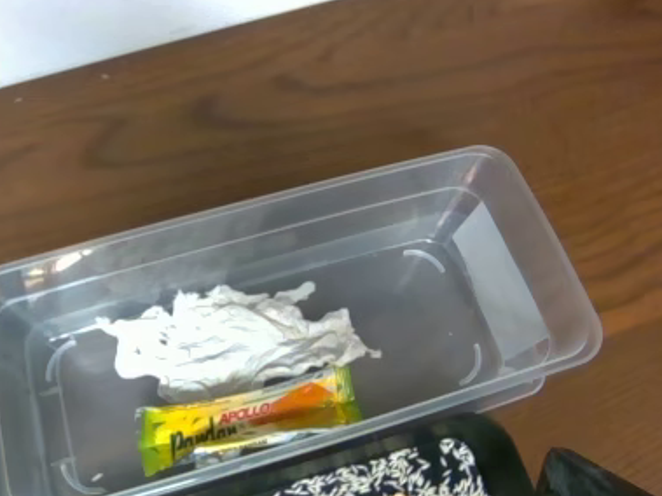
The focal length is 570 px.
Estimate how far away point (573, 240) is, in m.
0.43
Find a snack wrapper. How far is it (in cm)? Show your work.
Location: (196, 432)
Edges: (139, 442), (353, 396)
Span in pixels = √((353 − 139)² + (442 − 396)²) = 219 px
Actual span ≈ 13.4 cm
Distance = focal length × actual span / span in pixels = 570 × 13.4 / 219 = 34.9 cm
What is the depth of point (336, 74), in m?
0.48
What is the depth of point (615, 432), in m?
0.37
